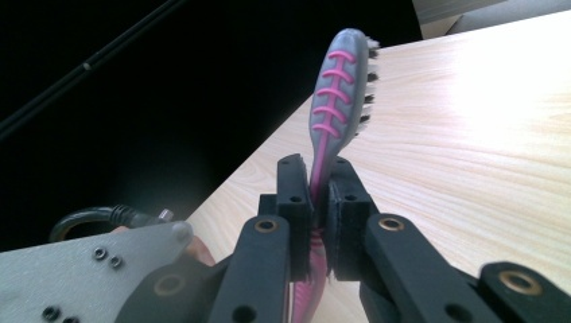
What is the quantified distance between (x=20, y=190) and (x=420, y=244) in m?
1.265

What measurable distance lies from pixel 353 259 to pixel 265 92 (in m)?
1.290

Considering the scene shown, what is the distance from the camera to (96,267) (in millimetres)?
107

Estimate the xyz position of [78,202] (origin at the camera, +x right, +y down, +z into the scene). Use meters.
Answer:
(-0.737, 0.148, 1.039)

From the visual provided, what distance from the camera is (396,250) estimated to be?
61mm

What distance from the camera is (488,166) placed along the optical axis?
251 mm

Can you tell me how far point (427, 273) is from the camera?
54 millimetres

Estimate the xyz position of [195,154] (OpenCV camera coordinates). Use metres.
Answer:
(-0.370, -0.029, 1.219)

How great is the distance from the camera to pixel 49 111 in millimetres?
955

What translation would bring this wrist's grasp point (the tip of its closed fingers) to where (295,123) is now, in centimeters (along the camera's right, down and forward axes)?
(1.2, -8.0, 45.6)

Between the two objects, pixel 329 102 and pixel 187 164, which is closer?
pixel 329 102

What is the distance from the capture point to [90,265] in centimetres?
10.7

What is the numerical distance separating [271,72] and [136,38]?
0.544m

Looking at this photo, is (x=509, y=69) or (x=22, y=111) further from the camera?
(x=22, y=111)

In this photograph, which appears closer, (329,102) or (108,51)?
(329,102)

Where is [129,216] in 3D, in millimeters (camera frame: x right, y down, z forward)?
(-68, 24, 128)

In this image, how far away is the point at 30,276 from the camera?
0.339 ft

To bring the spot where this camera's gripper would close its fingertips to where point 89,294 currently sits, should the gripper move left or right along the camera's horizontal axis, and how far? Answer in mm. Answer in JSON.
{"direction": "left", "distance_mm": 78}

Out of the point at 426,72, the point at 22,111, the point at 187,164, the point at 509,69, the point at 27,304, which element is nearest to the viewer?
the point at 27,304

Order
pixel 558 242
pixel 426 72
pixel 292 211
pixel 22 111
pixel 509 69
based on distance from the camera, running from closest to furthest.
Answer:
1. pixel 292 211
2. pixel 558 242
3. pixel 509 69
4. pixel 426 72
5. pixel 22 111

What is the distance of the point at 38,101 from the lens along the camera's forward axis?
3.078 ft

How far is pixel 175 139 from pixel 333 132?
3.858 ft

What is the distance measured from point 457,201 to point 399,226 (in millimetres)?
209

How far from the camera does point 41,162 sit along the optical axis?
3.172ft

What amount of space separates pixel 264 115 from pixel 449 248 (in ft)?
3.861

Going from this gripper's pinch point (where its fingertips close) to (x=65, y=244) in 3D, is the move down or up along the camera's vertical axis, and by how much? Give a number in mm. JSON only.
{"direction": "down", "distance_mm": 25}

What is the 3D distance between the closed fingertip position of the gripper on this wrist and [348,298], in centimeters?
17.0
